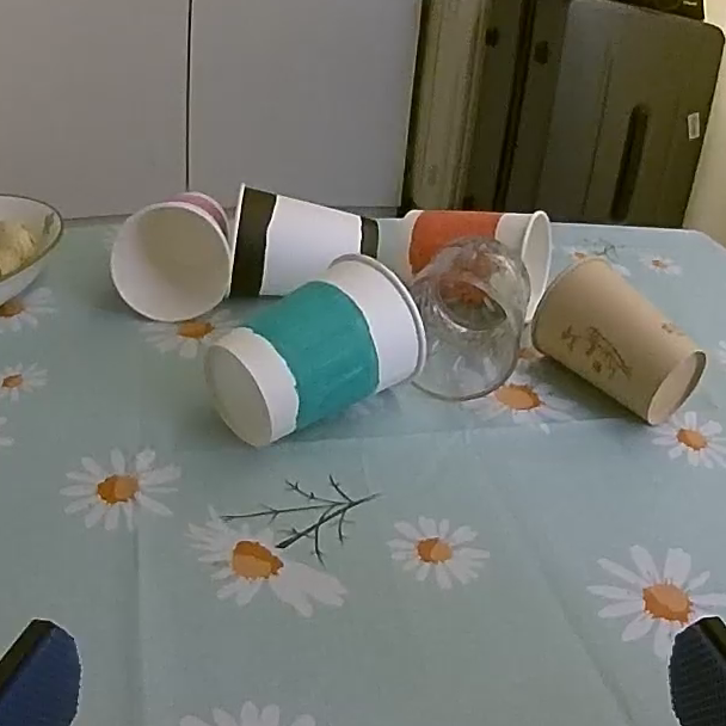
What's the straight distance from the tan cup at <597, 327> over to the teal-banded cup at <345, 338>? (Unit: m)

0.146

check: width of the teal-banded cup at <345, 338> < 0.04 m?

No.

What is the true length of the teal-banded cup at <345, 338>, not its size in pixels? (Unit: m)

0.108

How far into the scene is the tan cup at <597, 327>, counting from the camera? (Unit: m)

0.394

